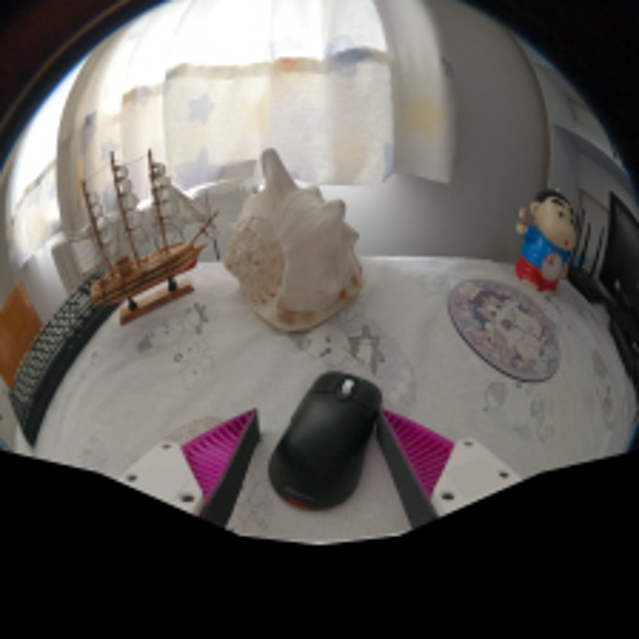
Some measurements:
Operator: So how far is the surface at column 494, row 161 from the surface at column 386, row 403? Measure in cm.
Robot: 72.9 centimeters
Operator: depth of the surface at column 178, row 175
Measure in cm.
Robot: 40.9 centimeters
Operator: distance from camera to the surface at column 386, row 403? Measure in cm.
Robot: 21.3 centimeters
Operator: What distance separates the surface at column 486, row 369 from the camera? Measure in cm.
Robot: 23.6 centimeters
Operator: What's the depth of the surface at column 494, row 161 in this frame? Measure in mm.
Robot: 458 millimeters
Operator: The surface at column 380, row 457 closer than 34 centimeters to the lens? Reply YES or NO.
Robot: YES
